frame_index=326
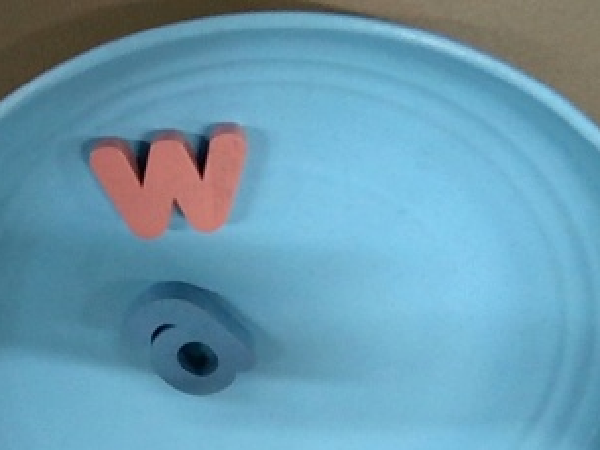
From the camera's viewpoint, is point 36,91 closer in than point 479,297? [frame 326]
Yes.

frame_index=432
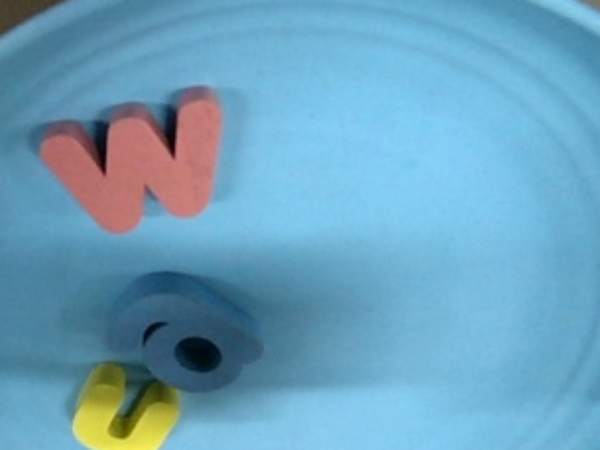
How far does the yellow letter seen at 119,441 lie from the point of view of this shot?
0.183 meters.

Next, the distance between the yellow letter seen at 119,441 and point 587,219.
0.119 meters.

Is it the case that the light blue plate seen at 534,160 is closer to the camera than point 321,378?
Yes.

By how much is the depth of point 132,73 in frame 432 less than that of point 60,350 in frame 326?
0.057 meters.

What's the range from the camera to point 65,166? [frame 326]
0.174 meters.

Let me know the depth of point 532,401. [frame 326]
0.215 meters.

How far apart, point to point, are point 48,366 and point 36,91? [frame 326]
0.087 meters.

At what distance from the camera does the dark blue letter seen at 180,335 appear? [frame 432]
0.169 meters.

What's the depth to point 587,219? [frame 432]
0.175 meters.

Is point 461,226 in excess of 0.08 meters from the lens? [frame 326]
Yes.

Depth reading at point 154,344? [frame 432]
0.170 meters.

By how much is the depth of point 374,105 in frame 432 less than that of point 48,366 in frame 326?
0.045 meters.

